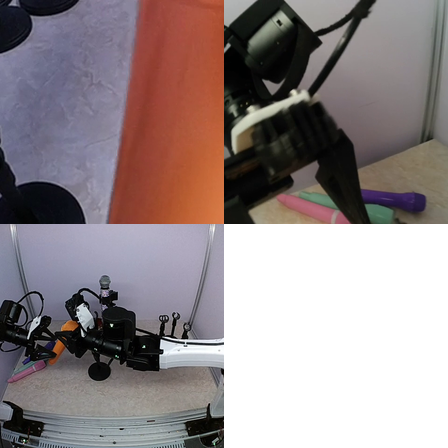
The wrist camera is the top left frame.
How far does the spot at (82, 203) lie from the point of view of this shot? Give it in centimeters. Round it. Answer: Roughly 41 cm.
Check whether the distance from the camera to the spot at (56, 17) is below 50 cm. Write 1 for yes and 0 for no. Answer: 0
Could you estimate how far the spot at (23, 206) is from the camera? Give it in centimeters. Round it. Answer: Roughly 34 cm.
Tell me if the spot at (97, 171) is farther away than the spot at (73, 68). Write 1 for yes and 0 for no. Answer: 0
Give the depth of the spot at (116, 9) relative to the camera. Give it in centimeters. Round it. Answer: Roughly 63 cm.
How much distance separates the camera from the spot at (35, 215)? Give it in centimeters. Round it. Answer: Roughly 38 cm.
